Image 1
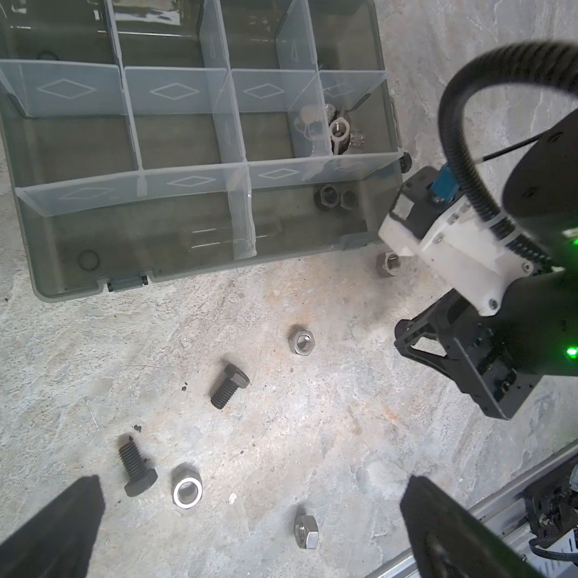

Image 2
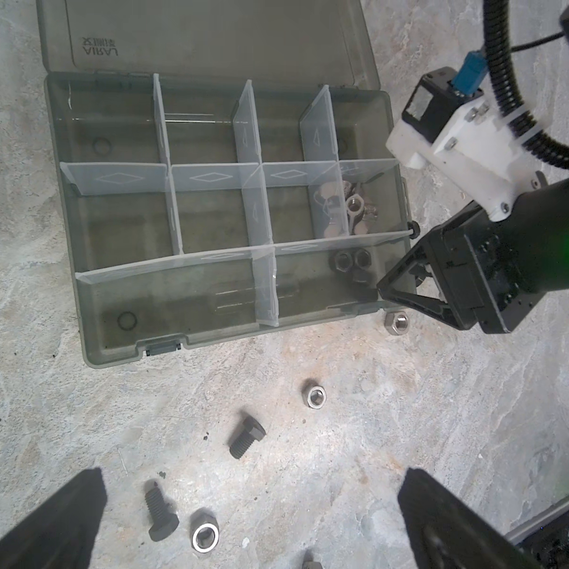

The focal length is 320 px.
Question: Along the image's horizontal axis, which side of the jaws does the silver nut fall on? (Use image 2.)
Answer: right

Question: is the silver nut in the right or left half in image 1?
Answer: left

